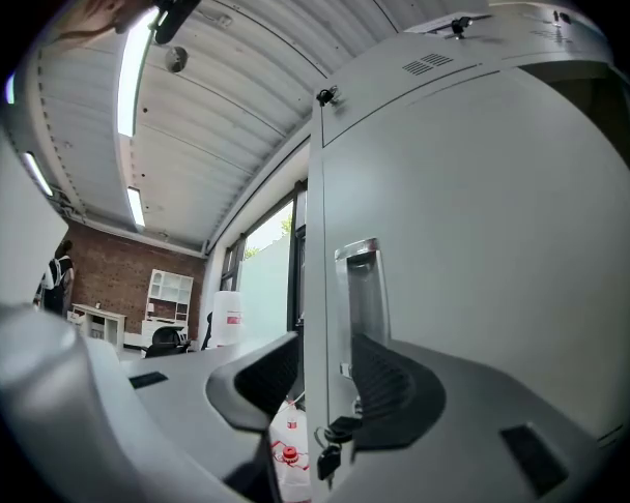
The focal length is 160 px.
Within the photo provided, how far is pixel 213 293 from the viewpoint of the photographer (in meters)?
2.95

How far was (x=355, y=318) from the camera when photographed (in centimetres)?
10.4

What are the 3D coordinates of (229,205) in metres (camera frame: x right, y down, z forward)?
(-1.502, -0.814, 2.531)

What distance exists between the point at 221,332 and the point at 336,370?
131.2cm

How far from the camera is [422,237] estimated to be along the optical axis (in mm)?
91

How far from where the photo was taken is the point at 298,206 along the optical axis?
1586mm

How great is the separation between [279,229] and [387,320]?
1.94 metres

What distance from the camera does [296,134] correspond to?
1294 millimetres

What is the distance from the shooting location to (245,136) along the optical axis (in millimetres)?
1436

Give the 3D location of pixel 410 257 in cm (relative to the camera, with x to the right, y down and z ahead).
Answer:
(6.3, 0.3, 9.3)

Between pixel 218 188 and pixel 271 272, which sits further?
pixel 218 188

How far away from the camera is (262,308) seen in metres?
1.73

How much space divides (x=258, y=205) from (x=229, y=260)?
1.83 meters

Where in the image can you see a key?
(326, 452)

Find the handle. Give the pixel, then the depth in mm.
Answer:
(359, 292), 110 mm

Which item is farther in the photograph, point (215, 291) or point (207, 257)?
point (207, 257)

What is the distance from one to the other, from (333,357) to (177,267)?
15.158 ft

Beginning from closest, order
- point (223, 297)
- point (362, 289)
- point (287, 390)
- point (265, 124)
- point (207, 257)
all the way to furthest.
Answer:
point (287, 390) → point (362, 289) → point (223, 297) → point (265, 124) → point (207, 257)

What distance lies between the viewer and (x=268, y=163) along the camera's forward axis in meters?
1.60
